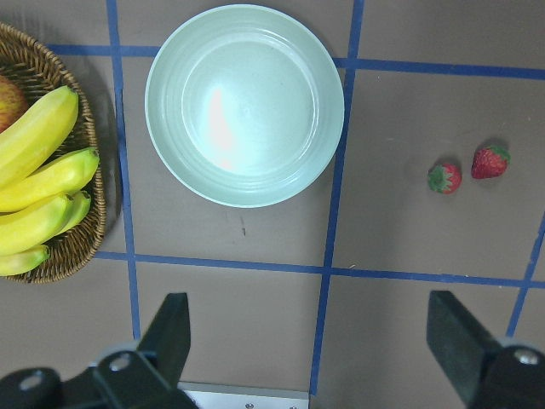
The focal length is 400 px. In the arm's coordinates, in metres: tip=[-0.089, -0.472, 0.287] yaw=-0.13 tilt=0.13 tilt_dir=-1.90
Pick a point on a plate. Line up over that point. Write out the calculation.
Plate: at (244, 102)
Going straight down, the gripper lands at: (302, 156)
Offset right in the image ~ -0.058 m
Offset up in the image ~ 0.055 m
Image right, in the arm's axes = (cos(yaw), sin(yaw)) = (cos(-0.13), sin(-0.13)) = (0.992, -0.130)
Image up, in the arm's axes = (-sin(yaw), cos(yaw)) = (0.130, 0.992)
Move = offset right * image right + offset up * image up = -0.058 * (0.992, -0.130) + 0.055 * (0.130, 0.992) = (-0.050, 0.062) m
Target = tip + move = (-0.089, -0.472) + (-0.050, 0.062) = (-0.139, -0.410) m
Distance to move = sqrt((-0.050)**2 + 0.062**2) = 0.080 m
Lined up to begin with (within 0.02 m)? 0.080 >= 0.02, so no
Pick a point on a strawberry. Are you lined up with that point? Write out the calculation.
Strawberry: at (490, 159)
Going straight down, the gripper lands at: (302, 156)
Offset right in the image ~ 0.189 m
Offset up in the image ~ -0.004 m
Image right, in the arm's axes = (cos(yaw), sin(yaw)) = (cos(-0.13), sin(-0.13)) = (0.992, -0.130)
Image up, in the arm's axes = (-sin(yaw), cos(yaw)) = (0.130, 0.992)
Move = offset right * image right + offset up * image up = 0.189 * (0.992, -0.130) + (-0.004) * (0.130, 0.992) = (0.187, -0.029) m
Target = tip + move = (-0.089, -0.472) + (0.187, -0.029) = (0.098, -0.501) m
Distance to move = sqrt(0.187**2 + (-0.029)**2) = 0.189 m
Lined up (within 0.02 m)? 0.189 >= 0.02, so no
